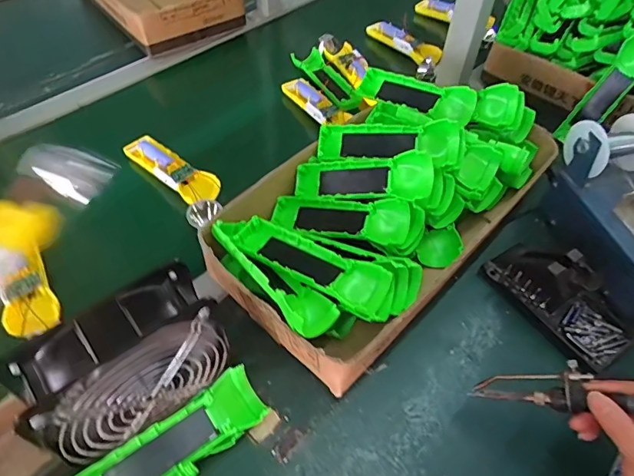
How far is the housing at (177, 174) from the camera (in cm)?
61.4
